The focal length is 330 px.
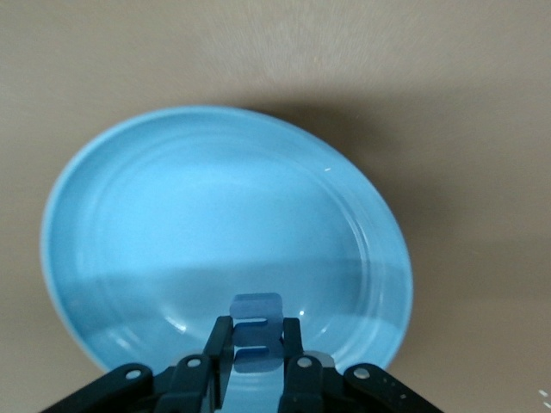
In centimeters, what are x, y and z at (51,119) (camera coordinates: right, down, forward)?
(-12.1, -4.9, 17.7)

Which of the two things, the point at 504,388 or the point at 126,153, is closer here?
the point at 126,153

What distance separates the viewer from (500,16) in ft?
0.467

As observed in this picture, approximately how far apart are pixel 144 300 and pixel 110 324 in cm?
2.6

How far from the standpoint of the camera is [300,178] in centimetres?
16.6

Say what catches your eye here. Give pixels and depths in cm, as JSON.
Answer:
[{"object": "blue plate", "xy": [216, 198], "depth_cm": 17.8}]

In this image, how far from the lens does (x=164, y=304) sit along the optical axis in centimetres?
20.4

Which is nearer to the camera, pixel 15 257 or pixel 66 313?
pixel 66 313

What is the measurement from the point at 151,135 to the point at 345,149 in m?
0.095

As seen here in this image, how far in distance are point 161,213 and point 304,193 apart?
8.0cm

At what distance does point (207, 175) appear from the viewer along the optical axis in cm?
17.4

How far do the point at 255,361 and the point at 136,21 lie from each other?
0.168 m

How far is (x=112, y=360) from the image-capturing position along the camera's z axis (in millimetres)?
207

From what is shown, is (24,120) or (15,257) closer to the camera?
(24,120)

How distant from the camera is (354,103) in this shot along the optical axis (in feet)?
0.527

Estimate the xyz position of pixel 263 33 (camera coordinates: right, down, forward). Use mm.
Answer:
(-7, -81, 152)

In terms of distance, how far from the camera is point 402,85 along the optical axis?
15.6 centimetres

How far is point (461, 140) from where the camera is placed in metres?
0.162
